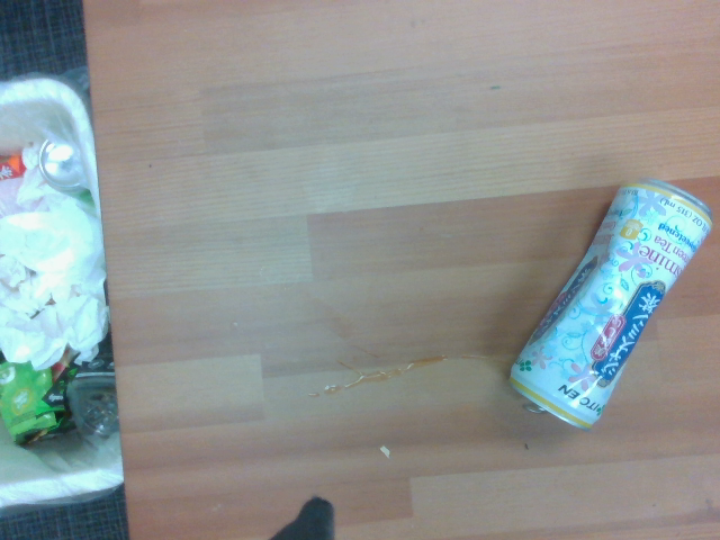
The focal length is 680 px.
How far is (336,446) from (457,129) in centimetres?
21.1

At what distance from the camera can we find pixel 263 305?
428 mm

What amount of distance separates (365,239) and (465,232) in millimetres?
63

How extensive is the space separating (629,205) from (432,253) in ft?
0.381

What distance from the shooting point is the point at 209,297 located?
1.409 ft

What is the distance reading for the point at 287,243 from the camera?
1.408 ft

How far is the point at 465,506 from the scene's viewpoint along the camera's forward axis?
42.0 cm

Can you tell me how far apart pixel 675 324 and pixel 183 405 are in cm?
30.6

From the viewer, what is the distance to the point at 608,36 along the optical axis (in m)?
0.425

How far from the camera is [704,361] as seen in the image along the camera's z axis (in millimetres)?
417

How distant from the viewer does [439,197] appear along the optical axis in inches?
16.79

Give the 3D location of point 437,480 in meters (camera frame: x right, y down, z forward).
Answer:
(0.046, 0.134, 0.421)

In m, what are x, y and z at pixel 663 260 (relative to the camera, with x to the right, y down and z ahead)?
(0.161, -0.002, 0.368)

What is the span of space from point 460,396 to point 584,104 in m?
0.195

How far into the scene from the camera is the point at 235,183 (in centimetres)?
43.2

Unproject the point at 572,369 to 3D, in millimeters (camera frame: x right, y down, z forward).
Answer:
(113, 57, 369)

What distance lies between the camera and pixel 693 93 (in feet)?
1.382

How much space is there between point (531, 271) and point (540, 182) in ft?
0.181
